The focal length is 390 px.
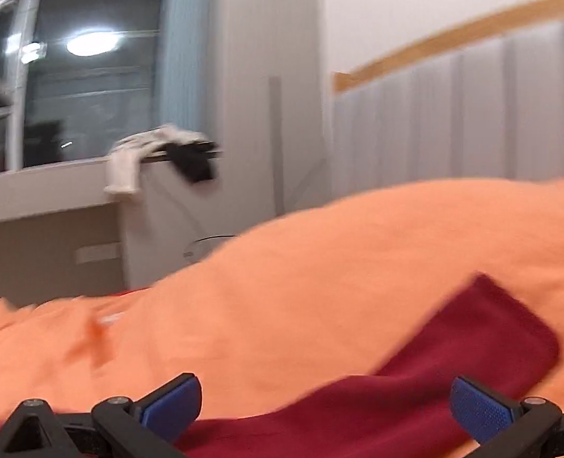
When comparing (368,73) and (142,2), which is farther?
(142,2)

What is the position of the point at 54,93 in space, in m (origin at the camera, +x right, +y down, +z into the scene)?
(-1.505, -0.935, 2.154)

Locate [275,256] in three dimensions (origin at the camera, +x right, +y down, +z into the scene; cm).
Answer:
(-0.7, 2.7, 38.9)

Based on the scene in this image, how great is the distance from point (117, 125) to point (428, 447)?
2.592m

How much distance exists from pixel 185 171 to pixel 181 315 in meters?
1.401

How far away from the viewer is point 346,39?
1689mm

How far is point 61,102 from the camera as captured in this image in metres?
2.178

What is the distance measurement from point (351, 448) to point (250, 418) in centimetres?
7.6

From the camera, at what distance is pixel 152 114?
2.425 metres

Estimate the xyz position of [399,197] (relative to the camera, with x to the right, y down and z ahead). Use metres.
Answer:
(0.122, -0.035, 0.395)

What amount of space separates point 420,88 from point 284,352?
0.887 m

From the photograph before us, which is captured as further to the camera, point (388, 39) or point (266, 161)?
point (266, 161)

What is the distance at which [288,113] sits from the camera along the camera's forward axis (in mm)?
1861

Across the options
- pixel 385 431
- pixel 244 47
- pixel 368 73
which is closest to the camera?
pixel 385 431

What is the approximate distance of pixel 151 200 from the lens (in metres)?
1.648

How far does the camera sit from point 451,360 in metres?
0.196

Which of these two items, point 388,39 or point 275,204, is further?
point 275,204

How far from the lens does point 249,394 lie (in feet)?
0.863

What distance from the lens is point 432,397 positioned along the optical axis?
189 millimetres

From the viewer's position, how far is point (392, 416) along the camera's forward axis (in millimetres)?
193

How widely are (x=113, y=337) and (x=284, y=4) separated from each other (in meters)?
1.933

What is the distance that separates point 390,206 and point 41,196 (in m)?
1.596

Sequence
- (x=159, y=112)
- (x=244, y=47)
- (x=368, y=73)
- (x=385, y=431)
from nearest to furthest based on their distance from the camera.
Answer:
(x=385, y=431)
(x=368, y=73)
(x=244, y=47)
(x=159, y=112)
